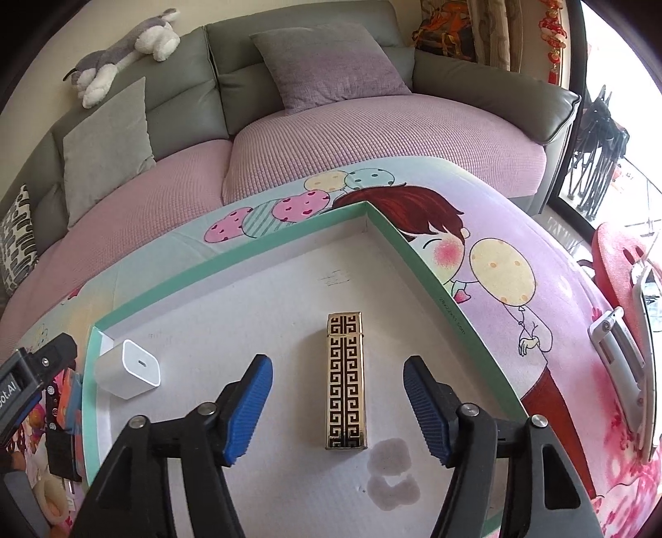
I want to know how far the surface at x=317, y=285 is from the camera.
18.7cm
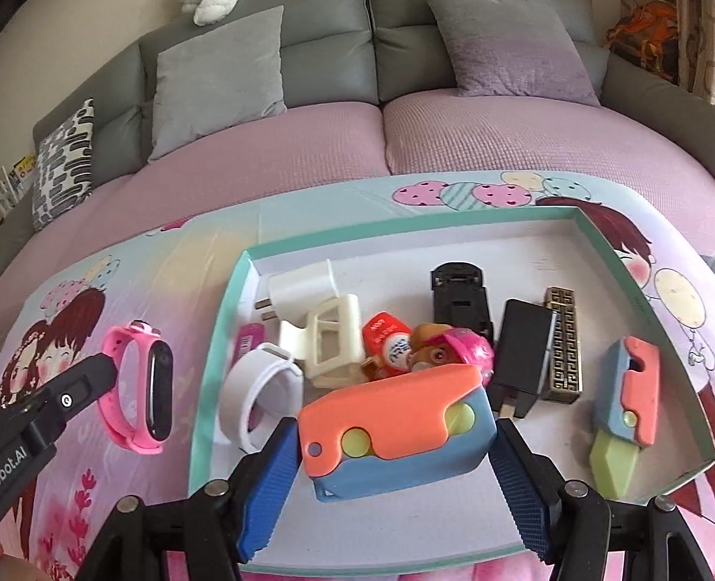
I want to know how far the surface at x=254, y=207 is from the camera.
38.0cm
